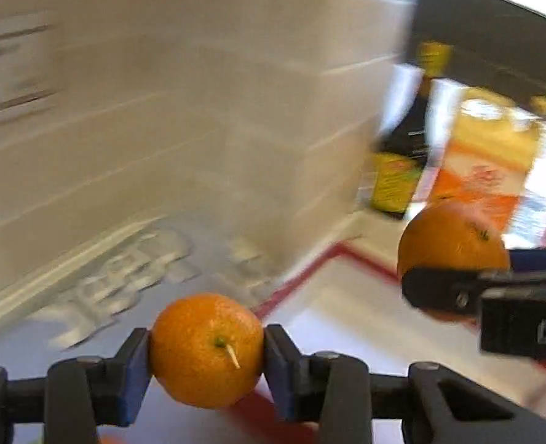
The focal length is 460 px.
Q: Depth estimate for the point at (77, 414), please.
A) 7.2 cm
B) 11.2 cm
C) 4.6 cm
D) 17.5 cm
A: A) 7.2 cm
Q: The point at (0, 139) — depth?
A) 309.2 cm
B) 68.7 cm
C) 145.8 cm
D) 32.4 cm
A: D) 32.4 cm
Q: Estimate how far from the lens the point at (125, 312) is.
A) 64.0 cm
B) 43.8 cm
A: B) 43.8 cm
